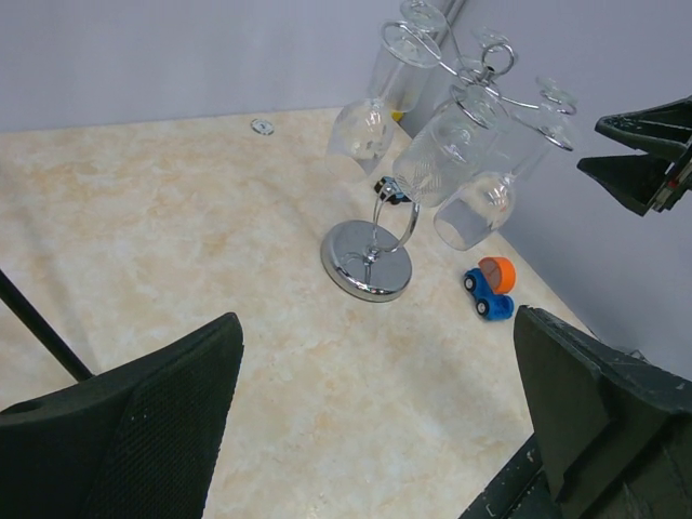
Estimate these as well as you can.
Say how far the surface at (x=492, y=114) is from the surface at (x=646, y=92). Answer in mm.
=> My estimate is 492 mm.
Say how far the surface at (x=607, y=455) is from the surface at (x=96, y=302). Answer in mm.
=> My estimate is 551 mm.
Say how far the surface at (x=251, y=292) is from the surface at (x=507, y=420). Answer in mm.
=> My estimate is 394 mm.
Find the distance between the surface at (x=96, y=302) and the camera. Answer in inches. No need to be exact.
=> The camera is 21 in from the surface at (x=96, y=302).
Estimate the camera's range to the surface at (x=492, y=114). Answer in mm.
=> Approximately 424 mm.
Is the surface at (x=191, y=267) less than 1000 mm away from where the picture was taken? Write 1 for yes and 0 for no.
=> 1
